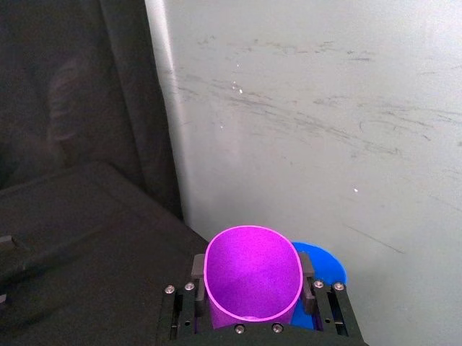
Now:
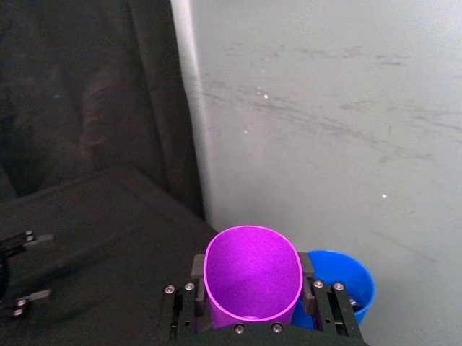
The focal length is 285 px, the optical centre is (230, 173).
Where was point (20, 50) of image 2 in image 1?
out of view
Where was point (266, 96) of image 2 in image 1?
[240, 91]
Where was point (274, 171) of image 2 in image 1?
[250, 167]
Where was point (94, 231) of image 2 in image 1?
[63, 231]
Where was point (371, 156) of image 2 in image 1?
[343, 151]
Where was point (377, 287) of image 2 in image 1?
[349, 279]
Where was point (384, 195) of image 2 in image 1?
[356, 190]
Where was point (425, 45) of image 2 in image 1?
[392, 42]
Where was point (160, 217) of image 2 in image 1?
[133, 214]
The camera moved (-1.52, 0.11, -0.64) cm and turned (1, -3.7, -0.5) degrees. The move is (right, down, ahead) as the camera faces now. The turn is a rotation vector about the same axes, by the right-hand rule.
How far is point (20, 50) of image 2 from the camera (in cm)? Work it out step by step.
Same point in image 1: out of view, so can't triangulate
Depth by eye ≈ 62.2 cm
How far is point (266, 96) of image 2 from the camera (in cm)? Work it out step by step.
Same point in image 1: (240, 91)
Lens distortion: small
Without the rotation = (240, 91) rotated by (-1, 3.7, 0.5) degrees = (259, 96)
Disparity in x = 259 − 266 = -7 px, too small to triangulate
Depth by eye ≈ 69.4 cm
